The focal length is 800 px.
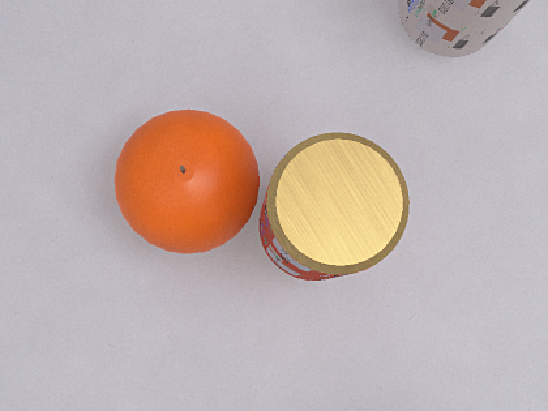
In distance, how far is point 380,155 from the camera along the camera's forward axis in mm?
367

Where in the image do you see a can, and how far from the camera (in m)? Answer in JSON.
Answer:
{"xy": [333, 208], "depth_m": 0.363}

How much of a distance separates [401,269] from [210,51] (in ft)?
0.582

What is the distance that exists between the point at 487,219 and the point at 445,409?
0.384ft

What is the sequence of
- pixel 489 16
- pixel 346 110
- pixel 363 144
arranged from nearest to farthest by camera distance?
pixel 363 144 → pixel 489 16 → pixel 346 110

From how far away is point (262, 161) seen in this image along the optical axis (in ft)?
1.601

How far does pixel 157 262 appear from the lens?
477mm

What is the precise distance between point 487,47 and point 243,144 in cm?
17.9

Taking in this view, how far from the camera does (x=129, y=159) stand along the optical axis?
42.0 cm

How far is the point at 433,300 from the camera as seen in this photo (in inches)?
19.02

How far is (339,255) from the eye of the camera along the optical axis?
361mm

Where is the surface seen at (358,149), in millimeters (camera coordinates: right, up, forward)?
(39, 26, 367)

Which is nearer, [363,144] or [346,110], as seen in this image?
[363,144]

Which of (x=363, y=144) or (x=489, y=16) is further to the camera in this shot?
(x=489, y=16)

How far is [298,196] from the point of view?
363mm

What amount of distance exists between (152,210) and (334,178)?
104 millimetres

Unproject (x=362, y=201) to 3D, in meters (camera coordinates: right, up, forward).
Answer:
(0.040, 0.002, 0.364)

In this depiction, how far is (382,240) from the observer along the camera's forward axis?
14.28 inches
